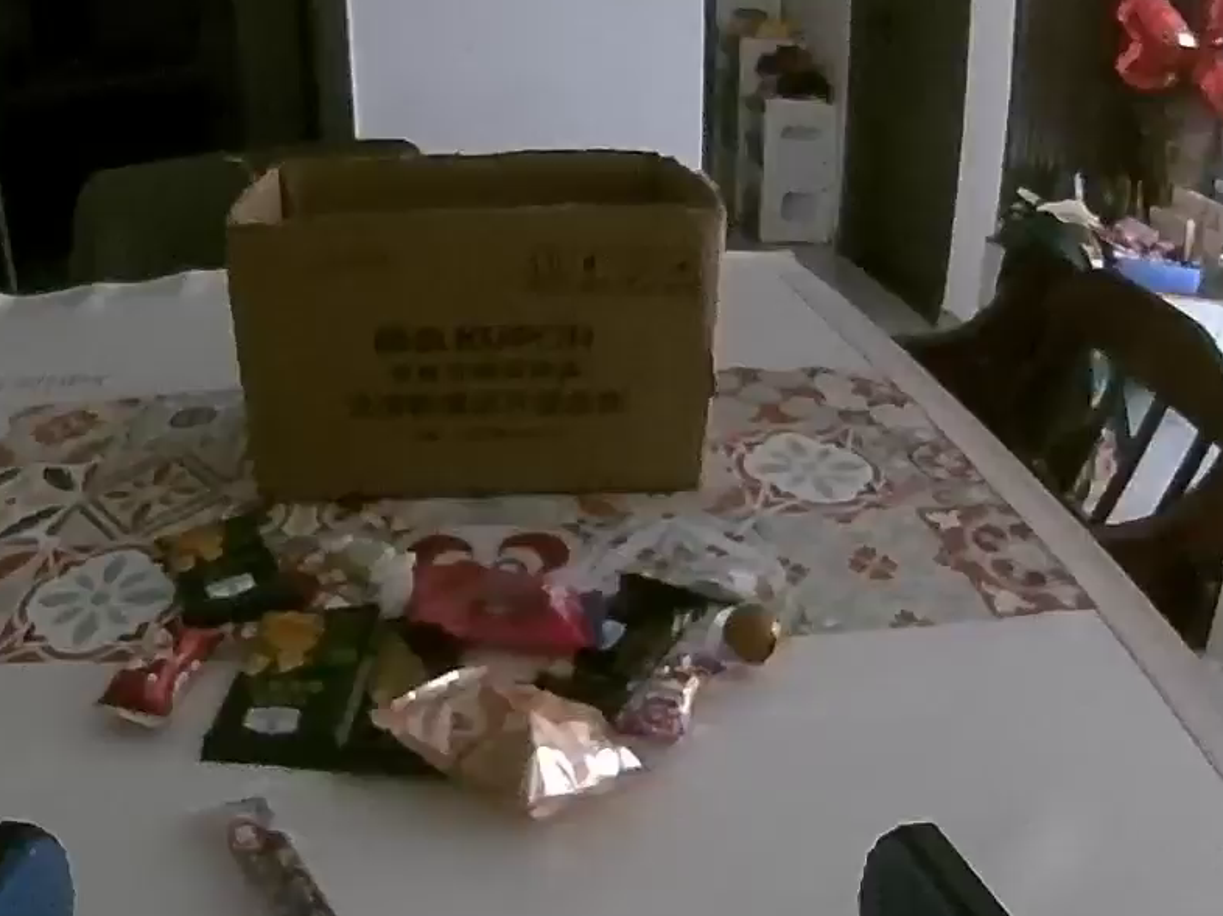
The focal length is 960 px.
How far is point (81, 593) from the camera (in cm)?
43.4
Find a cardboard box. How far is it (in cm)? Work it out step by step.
Pixel: (475, 344)
Opposite edges: (232, 329), (716, 315)
Size in pixels = sqrt((716 - 232)^2 + (329 - 315)^2) = 484 px
True size ≈ 22.9 cm
Depth = focal length * true size / size in pixels = 960 * 22.9 / 484 = 45.4 cm
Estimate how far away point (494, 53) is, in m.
1.457
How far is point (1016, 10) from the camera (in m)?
2.011
